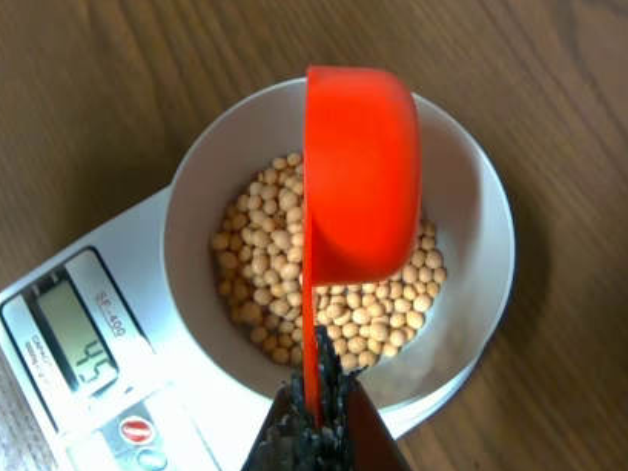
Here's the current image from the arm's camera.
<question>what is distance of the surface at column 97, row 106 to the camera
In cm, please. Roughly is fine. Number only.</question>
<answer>27</answer>
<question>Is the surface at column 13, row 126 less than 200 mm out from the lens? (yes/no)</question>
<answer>no</answer>
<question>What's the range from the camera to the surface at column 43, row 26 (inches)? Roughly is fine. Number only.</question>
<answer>11</answer>
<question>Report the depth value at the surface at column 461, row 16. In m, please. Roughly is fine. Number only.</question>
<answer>0.29</answer>
